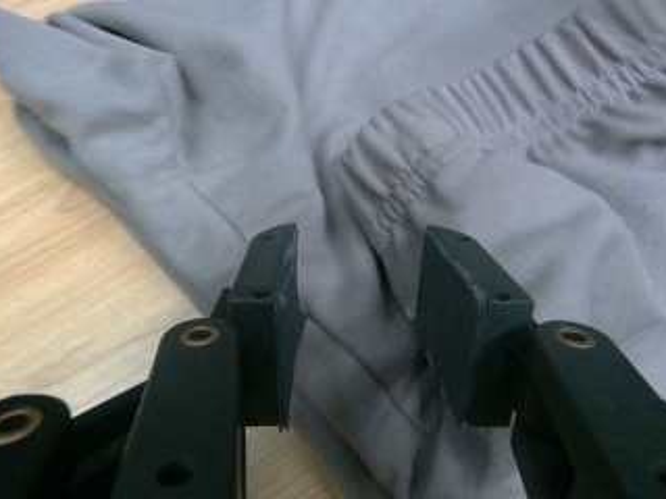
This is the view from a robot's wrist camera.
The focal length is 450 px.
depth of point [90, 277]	5.8in
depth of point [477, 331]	2.9in
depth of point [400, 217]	5.0in
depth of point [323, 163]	6.2in
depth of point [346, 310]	4.6in
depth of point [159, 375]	2.4in
